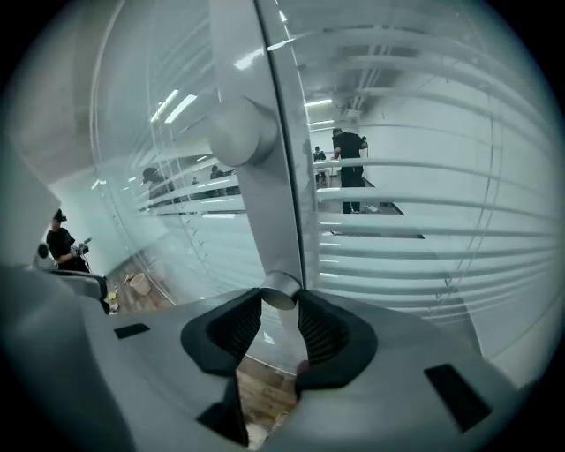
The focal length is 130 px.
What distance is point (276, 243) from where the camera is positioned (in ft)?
0.33

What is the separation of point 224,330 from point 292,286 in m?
0.06

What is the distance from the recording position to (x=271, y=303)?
10.1cm

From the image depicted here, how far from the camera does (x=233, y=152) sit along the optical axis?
0.06 meters

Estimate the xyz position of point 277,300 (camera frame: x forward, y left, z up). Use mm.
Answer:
(100, 4, -63)

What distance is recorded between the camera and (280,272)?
0.348 feet

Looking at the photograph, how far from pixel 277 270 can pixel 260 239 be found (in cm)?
3.0

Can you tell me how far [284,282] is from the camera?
101mm

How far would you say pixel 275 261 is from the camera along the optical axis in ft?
0.34

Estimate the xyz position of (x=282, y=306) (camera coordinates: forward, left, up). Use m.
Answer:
(0.101, 0.000, -0.069)

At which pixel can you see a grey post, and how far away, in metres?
(264, 204), 0.094 metres

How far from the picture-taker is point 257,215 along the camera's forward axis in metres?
0.10

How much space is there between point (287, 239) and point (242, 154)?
65 millimetres

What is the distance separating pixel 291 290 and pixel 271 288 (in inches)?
0.65

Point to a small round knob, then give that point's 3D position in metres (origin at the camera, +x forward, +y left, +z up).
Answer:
(281,289), at (0.097, 0.001, -0.051)

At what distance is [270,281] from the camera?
0.10 metres
